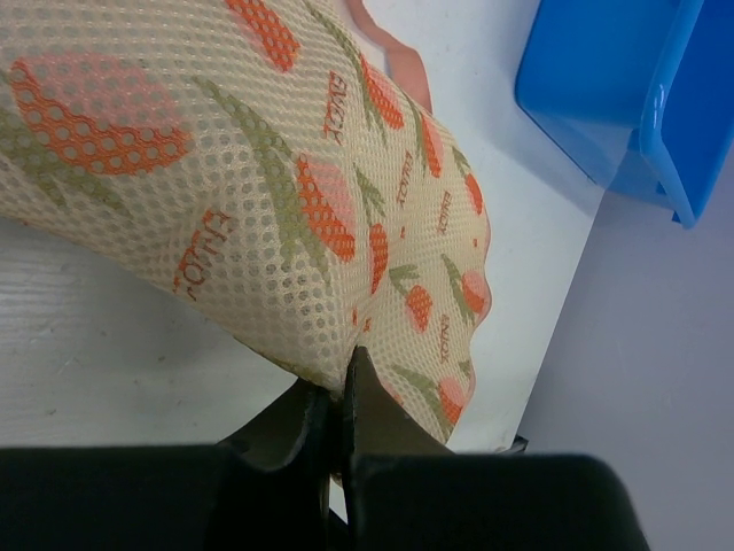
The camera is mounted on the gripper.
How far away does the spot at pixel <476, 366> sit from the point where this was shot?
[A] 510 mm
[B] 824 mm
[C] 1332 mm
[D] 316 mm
A
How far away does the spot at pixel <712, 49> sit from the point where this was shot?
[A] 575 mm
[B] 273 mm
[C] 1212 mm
A
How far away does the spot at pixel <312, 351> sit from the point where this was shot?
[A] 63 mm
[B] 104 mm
B
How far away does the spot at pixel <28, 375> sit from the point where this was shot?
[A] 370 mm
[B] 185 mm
B
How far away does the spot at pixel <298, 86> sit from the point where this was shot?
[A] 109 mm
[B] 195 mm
A
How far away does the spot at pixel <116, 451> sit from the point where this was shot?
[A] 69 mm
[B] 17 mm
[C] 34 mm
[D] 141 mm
C
